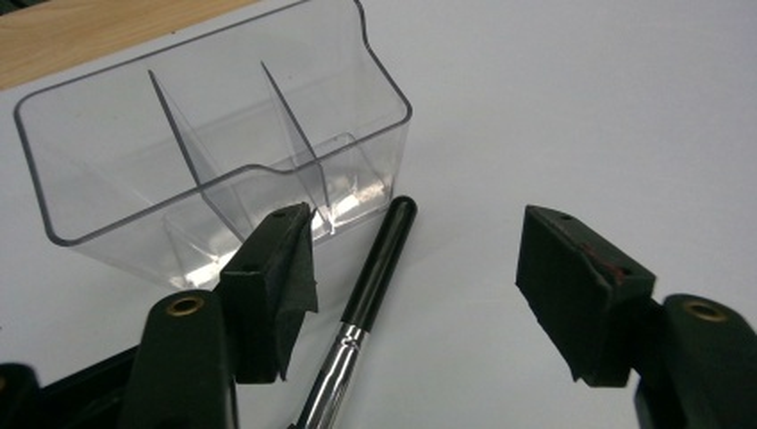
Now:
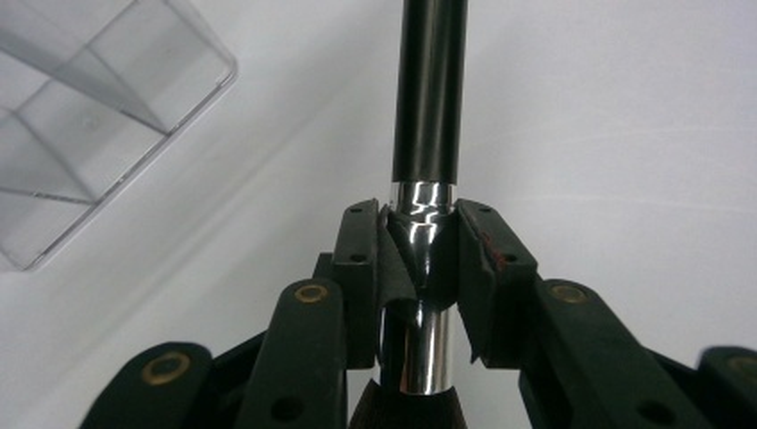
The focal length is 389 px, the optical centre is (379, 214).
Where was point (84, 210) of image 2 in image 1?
hidden
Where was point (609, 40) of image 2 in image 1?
[650, 251]
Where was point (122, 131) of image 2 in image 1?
hidden
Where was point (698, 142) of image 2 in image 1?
hidden
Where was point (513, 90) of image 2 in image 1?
hidden
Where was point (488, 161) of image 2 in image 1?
hidden
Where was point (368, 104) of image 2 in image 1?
[478, 250]
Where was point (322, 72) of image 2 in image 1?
[449, 219]
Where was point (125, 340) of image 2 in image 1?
hidden
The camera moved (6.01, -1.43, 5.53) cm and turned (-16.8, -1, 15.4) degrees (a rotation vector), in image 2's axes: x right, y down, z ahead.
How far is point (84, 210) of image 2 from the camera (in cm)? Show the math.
Match in image 1: hidden, so can't triangulate
Depth ≈ 15.8 cm
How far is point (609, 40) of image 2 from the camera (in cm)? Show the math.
Match in image 1: (650, 251)
Lens distortion: small
Corrected for the turn = (650, 251) rotated by (16.8, 1, -15.4) degrees = (657, 57)
Shift in x = 657 - 609 = 48 px
Pixels from centre = 657 - 379 = 278 px
Depth = (focal length * move right - pixels from centre * move ahead) / shift = (389 * 6.01 - 278 * 5.53) / 48 = (2337.89 - 1537.34) / 48 = 800.55 / 48 = 16.7 cm
